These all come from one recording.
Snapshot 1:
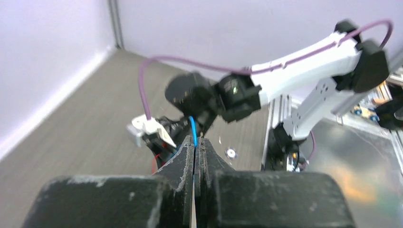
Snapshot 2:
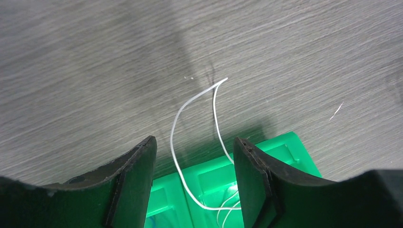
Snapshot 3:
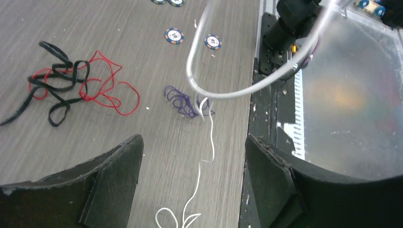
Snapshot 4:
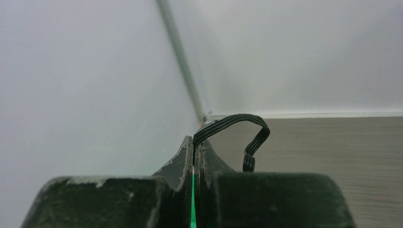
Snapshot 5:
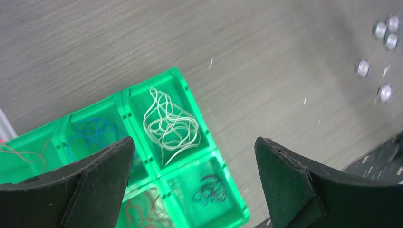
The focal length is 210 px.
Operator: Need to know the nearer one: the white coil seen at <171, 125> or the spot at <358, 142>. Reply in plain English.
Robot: I'd say the white coil seen at <171, 125>.
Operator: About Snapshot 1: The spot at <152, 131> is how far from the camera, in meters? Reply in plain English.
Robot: That's 0.329 meters.
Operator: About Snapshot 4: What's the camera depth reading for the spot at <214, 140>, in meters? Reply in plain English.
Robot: The spot at <214, 140> sits about 0.813 meters away.
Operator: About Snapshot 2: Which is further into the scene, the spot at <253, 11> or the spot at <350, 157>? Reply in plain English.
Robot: Looks like the spot at <350, 157>.
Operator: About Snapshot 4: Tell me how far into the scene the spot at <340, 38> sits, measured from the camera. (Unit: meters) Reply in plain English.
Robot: 0.604 meters or so.
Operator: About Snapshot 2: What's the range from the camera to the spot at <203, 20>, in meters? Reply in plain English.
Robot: Estimated at 0.172 meters.
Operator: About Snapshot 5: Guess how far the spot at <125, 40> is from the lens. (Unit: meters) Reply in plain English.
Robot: The spot at <125, 40> sits about 0.444 meters away.
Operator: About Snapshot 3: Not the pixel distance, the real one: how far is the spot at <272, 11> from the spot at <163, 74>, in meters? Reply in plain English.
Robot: Looks like 0.382 meters.
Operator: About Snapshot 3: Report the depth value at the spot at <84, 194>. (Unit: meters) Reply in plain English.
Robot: 0.071 meters.
